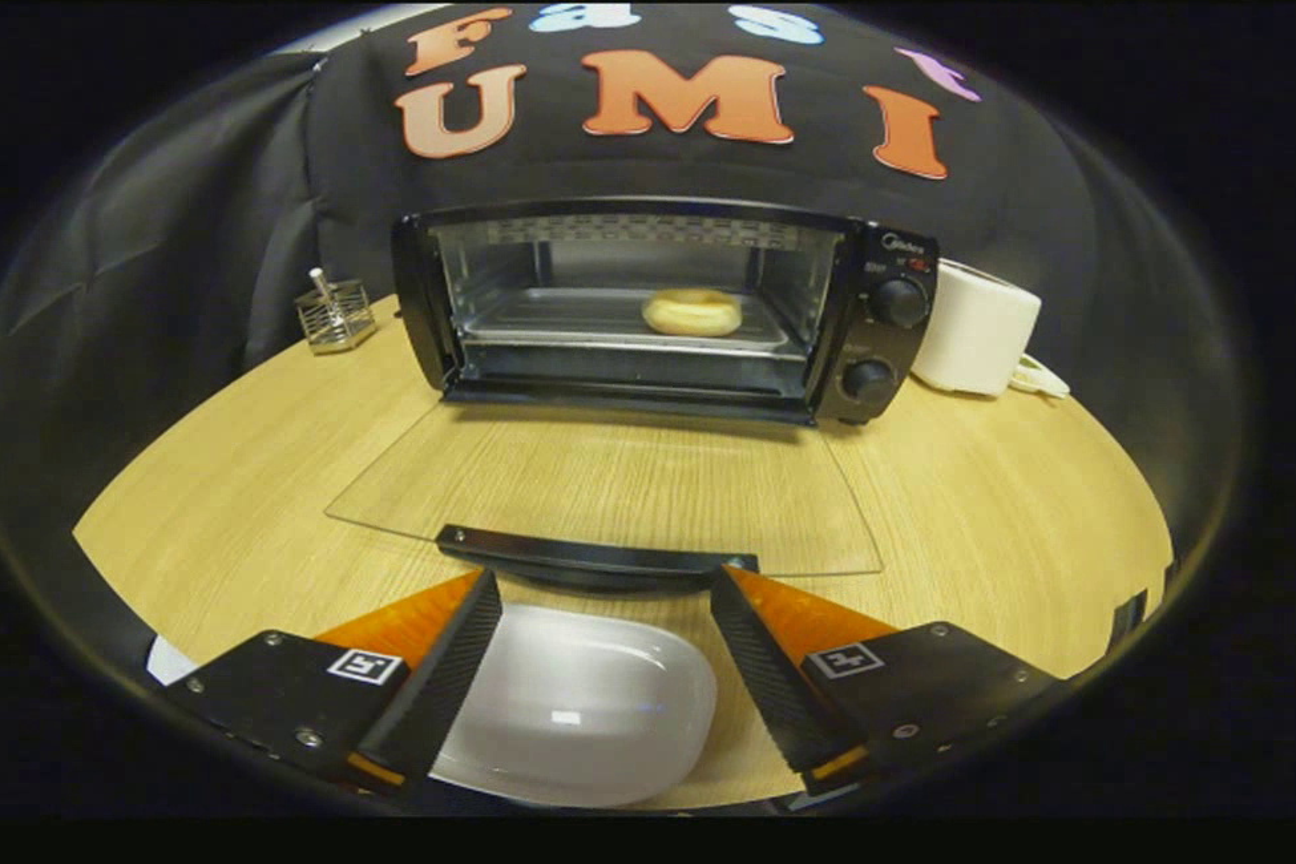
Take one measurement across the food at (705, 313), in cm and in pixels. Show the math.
Actual size ≈ 8.3 cm
Edges: (642, 313), (742, 313)
Apparent size = 742 - 642 = 100 px
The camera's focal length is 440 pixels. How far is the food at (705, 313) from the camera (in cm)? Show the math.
Depth = focal length × actual size / apparent size = 440 × 8.3 / 100 = 36.5 cm
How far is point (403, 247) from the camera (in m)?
0.279
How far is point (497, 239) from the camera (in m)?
0.312
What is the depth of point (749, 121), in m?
0.567
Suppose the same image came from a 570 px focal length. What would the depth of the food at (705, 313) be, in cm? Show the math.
Depth = focal length × actual size / apparent size = 570 × 8.3 / 100 = 47.3 cm
